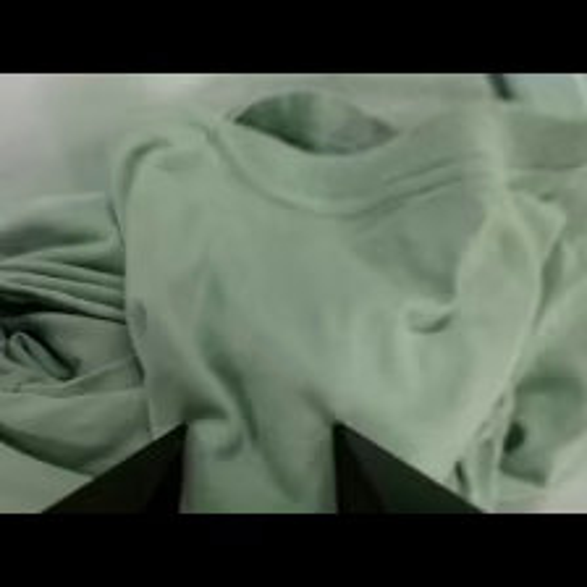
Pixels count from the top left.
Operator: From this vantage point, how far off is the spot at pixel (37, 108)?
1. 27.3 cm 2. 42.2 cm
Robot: 1
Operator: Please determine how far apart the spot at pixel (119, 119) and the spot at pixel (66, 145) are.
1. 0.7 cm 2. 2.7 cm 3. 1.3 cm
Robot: 2
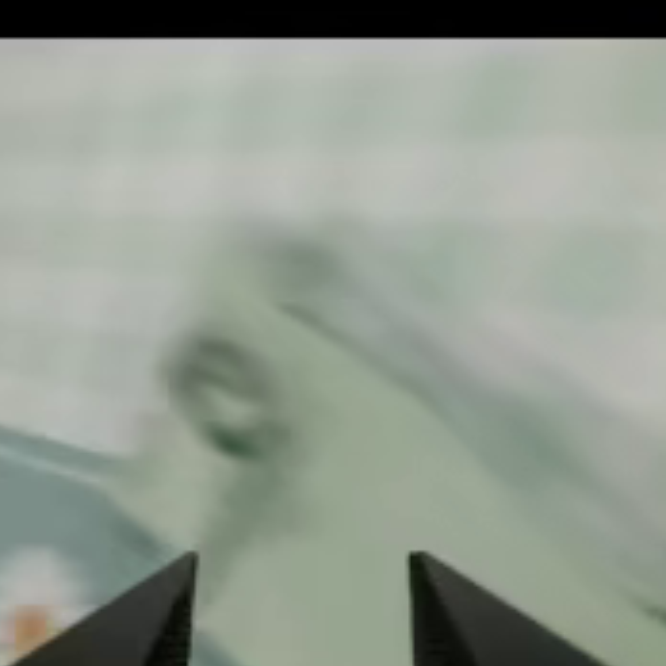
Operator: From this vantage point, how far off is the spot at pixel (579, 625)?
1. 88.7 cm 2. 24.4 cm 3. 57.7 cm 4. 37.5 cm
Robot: 4
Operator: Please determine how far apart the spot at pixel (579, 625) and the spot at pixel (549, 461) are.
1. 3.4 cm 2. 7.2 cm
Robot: 2
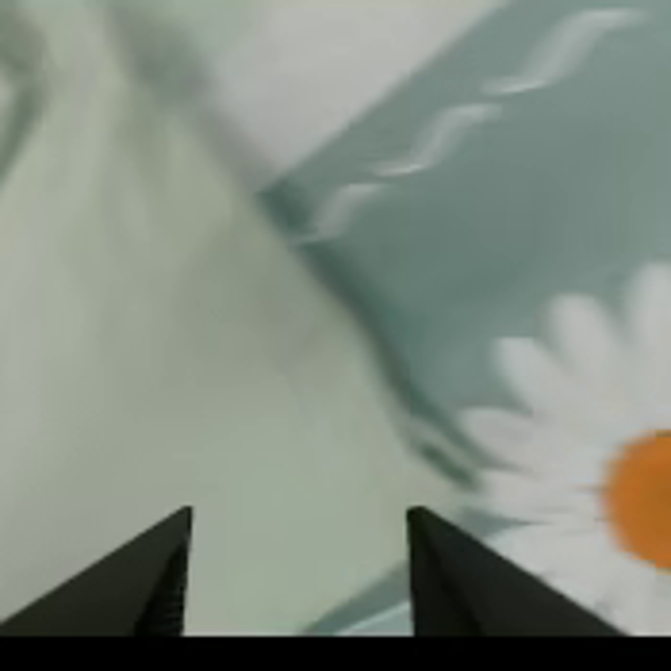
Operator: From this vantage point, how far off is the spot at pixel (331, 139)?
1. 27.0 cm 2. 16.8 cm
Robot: 1
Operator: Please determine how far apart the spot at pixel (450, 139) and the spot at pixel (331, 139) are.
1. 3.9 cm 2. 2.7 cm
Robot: 1
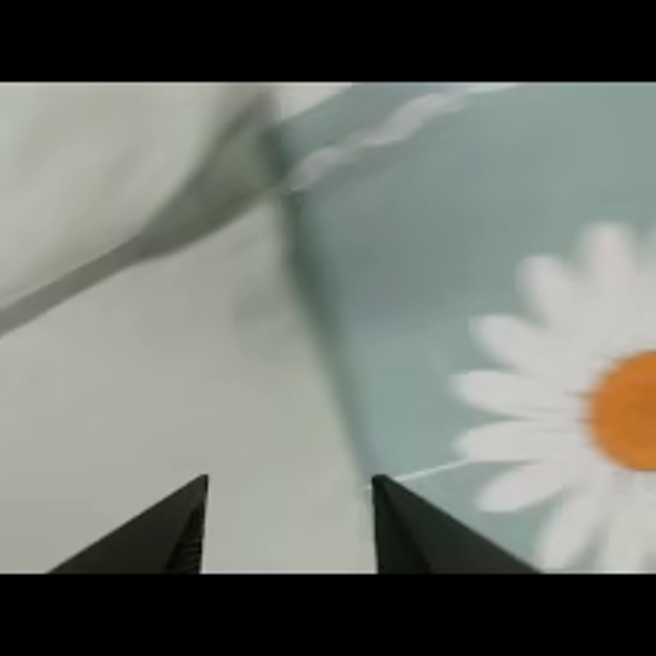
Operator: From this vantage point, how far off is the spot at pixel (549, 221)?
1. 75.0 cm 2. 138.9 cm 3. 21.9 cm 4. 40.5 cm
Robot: 3
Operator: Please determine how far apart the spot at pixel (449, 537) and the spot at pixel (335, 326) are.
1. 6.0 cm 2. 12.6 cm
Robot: 2
